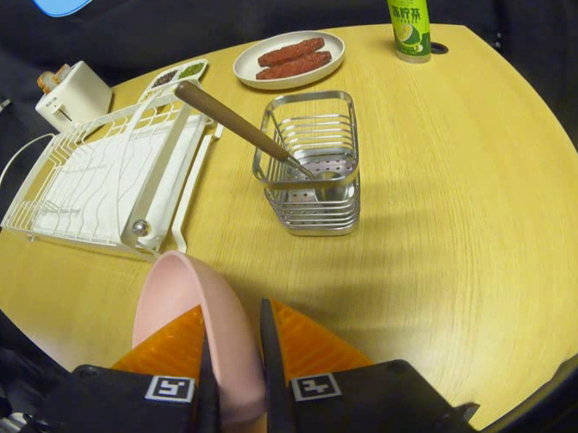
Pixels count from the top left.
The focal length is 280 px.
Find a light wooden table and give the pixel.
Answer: [460, 216]
